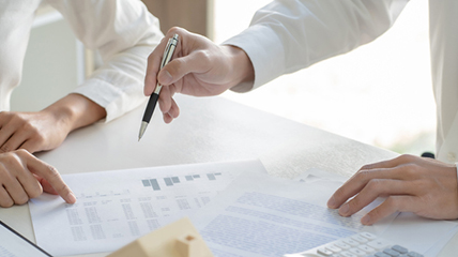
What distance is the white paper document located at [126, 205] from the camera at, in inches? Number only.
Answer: 38.7
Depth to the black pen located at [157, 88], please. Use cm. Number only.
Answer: 111.4
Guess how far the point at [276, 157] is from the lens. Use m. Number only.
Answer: 1.142
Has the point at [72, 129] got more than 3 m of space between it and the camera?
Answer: no
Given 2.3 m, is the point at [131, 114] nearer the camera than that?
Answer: yes
